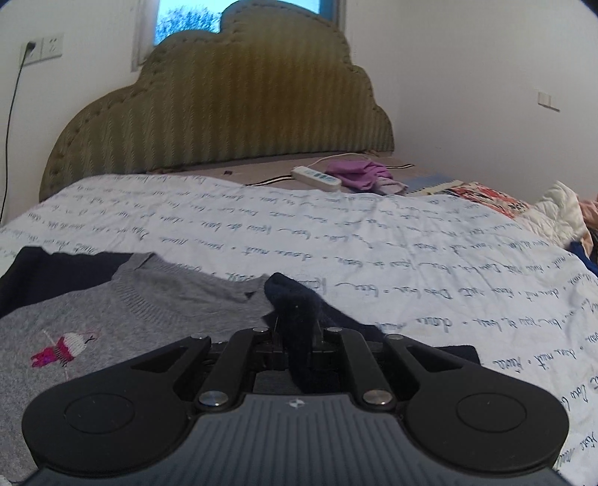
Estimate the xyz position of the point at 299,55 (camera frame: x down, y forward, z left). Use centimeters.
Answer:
(-91.2, 108.7, -1.3)

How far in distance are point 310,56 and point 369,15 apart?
71.0 cm

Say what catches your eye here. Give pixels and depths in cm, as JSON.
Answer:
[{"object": "grey collar", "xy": [179, 288], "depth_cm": 28.4}, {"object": "white power strip", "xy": [316, 177], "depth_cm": 86.7}, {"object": "olive padded headboard", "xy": [224, 111], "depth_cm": 97.7}, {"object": "white quilt", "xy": [411, 269], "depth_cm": 37.2}]

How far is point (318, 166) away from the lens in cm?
118.2

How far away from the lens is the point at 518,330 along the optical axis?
253mm

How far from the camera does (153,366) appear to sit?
0.229 ft

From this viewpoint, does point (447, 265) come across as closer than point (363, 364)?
No

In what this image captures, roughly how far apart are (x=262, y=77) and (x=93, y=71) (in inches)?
27.27

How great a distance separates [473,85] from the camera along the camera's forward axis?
1365 millimetres

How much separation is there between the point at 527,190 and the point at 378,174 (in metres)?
1.273

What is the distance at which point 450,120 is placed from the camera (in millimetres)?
1575

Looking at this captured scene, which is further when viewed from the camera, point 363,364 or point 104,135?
point 104,135

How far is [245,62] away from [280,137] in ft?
1.300

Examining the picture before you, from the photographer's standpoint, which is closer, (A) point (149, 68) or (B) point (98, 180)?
(B) point (98, 180)

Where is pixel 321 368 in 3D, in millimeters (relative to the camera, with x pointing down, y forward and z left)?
(43, 96, -9)

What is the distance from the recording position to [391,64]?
1603 millimetres

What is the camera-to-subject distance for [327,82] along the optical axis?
1267 millimetres

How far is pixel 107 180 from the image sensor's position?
59.6 centimetres
